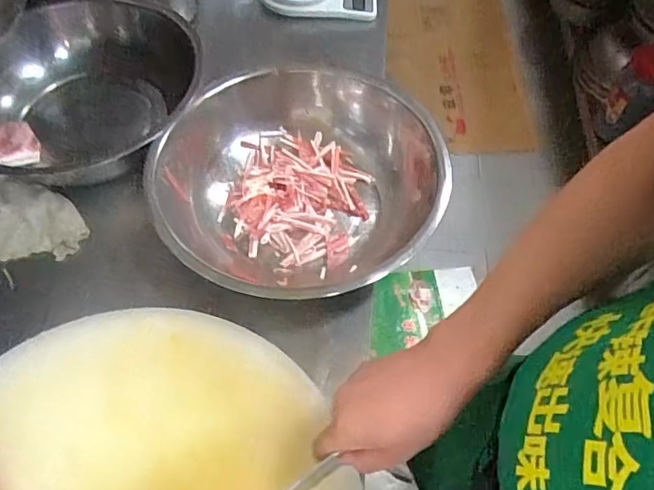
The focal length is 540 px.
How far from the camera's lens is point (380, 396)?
0.414 m

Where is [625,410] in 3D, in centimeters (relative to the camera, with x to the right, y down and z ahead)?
(14.6, 8.1, 26.5)

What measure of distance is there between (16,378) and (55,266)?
18.6 cm

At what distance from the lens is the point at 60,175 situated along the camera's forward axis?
2.394 feet

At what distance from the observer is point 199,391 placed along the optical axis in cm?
55.8

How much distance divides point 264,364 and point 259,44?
0.738 m

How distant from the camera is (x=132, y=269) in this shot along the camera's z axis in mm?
766

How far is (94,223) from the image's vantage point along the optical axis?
761 millimetres

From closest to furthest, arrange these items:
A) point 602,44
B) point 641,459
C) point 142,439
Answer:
point 641,459 < point 142,439 < point 602,44

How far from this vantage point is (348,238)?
745 millimetres

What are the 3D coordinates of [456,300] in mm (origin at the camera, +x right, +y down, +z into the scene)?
(398, 170, 1668)

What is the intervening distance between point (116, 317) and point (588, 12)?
2.043 meters

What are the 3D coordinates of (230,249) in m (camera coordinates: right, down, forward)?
(-0.130, 0.006, 0.733)

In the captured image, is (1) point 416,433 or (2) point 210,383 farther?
(2) point 210,383

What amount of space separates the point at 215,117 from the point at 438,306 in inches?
42.80

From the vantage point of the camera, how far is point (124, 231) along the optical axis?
77.7 centimetres

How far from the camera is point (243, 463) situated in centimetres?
52.3

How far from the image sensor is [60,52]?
85.9 cm

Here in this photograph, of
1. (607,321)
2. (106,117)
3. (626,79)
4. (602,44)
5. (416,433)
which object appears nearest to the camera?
(607,321)

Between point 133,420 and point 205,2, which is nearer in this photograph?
point 133,420

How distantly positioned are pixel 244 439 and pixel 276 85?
0.483 m

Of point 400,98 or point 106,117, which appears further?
point 106,117

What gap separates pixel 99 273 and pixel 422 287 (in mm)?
1106
